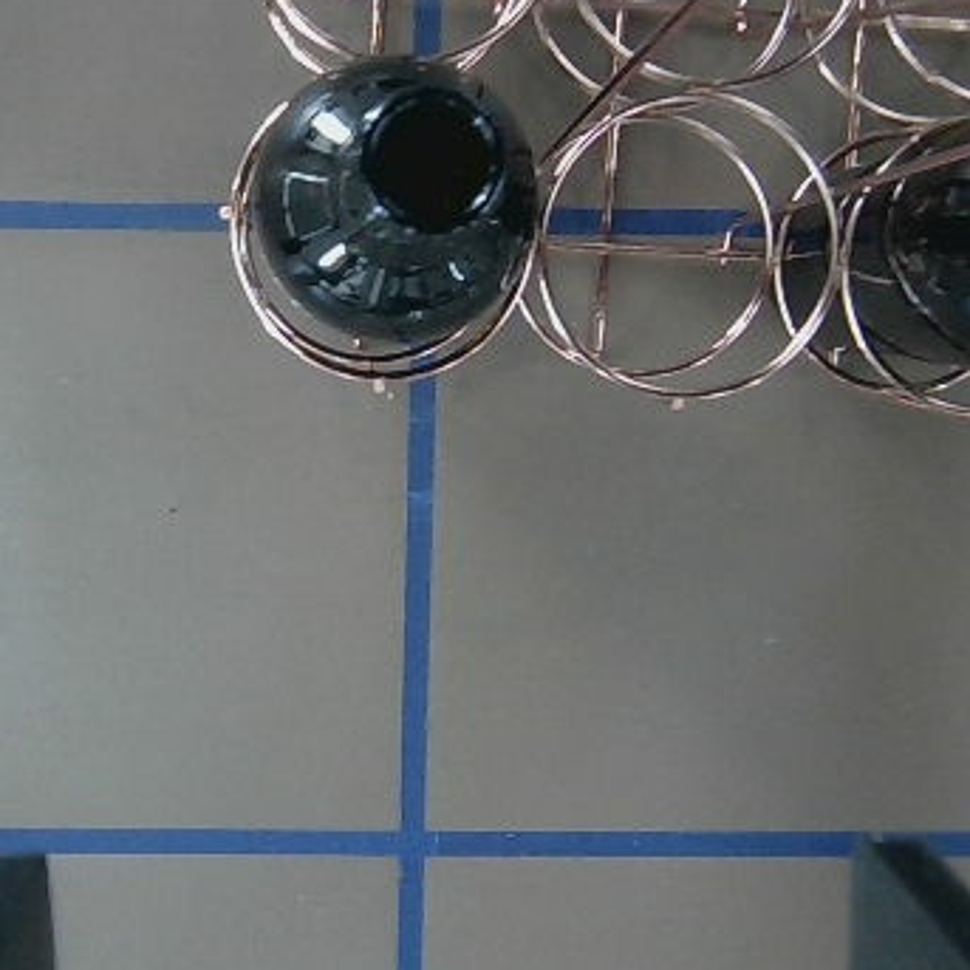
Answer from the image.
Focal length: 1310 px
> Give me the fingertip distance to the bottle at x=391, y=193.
5 in
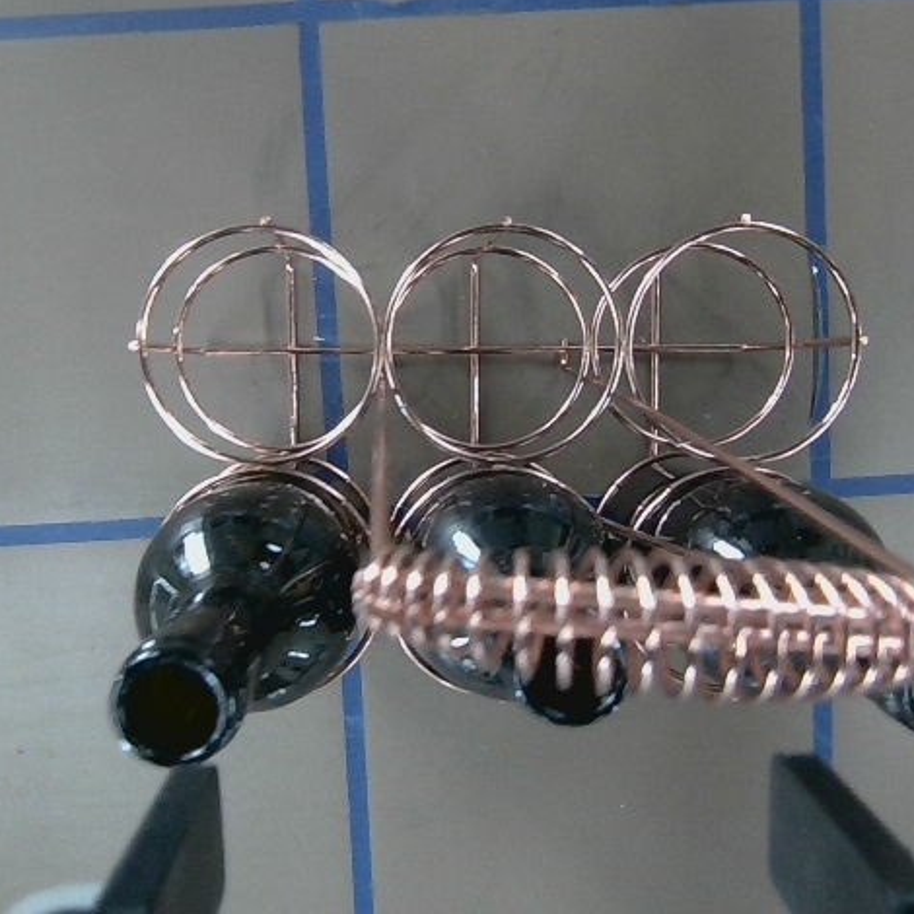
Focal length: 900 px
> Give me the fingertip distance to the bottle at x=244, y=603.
4 in
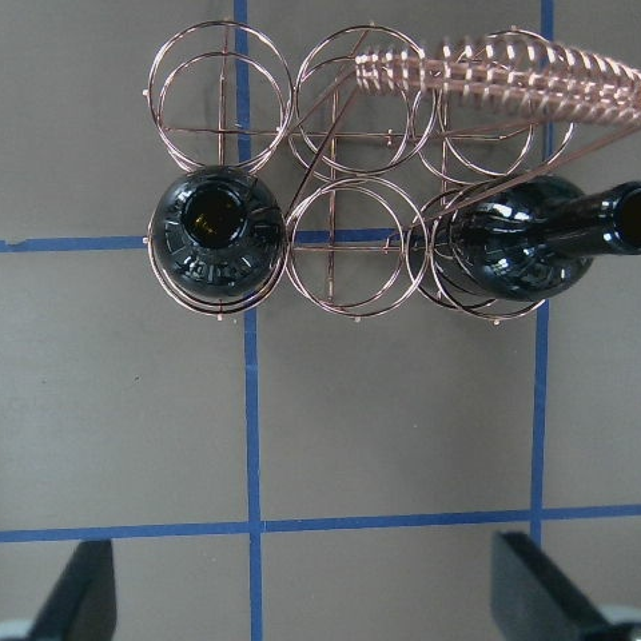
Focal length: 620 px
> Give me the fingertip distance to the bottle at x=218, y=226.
5 in
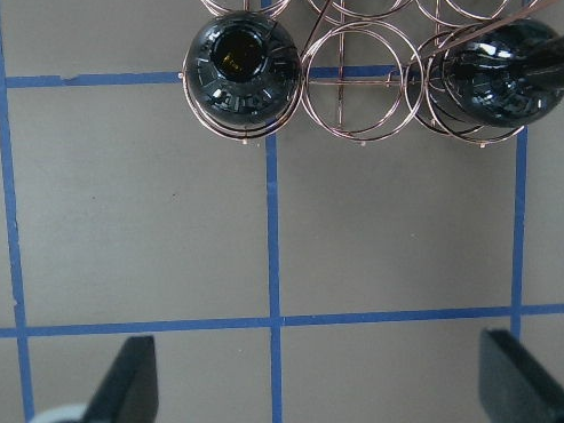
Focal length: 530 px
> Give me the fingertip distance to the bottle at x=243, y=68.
5 in
